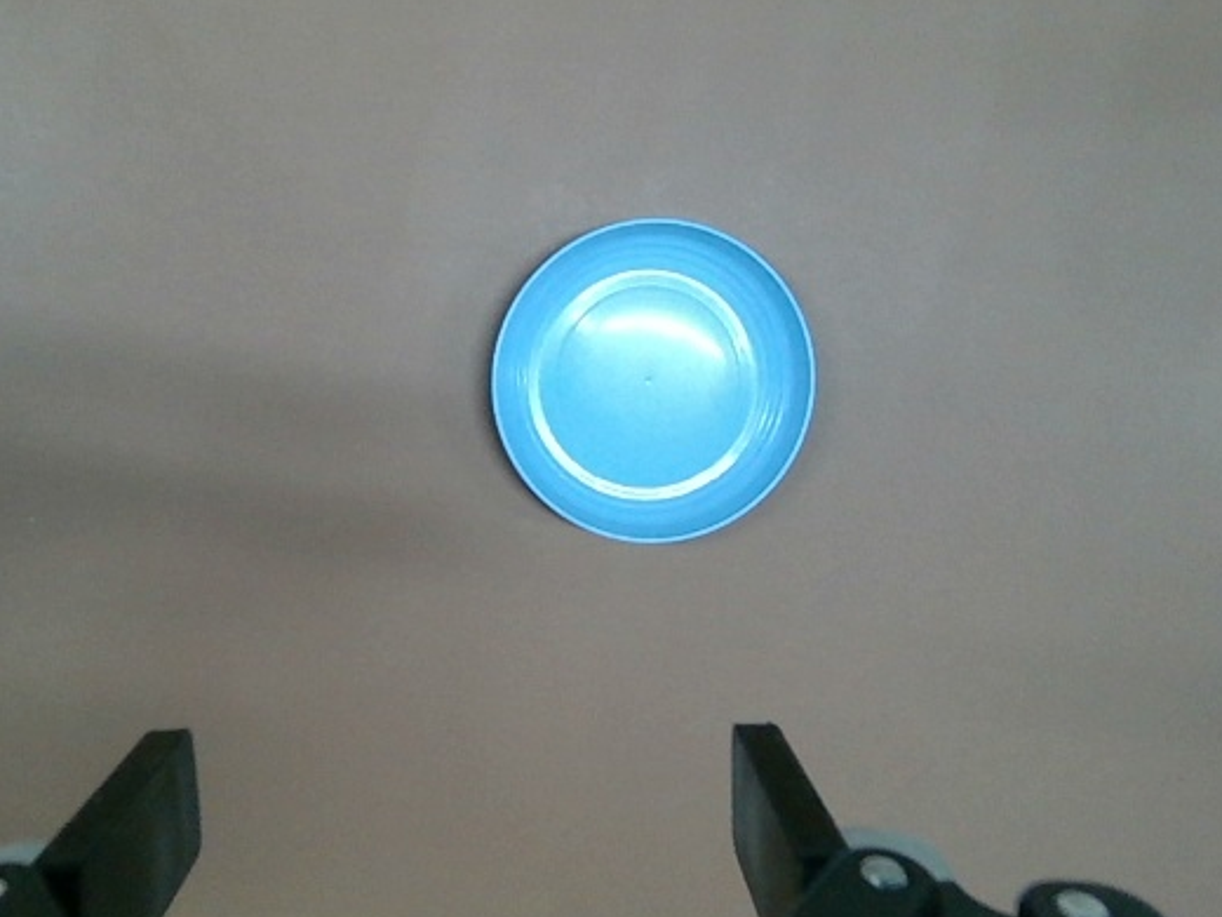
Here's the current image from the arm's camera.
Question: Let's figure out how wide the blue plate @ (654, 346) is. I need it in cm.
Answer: roughly 19.7 cm

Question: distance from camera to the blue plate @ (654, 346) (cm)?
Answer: roughly 56.6 cm

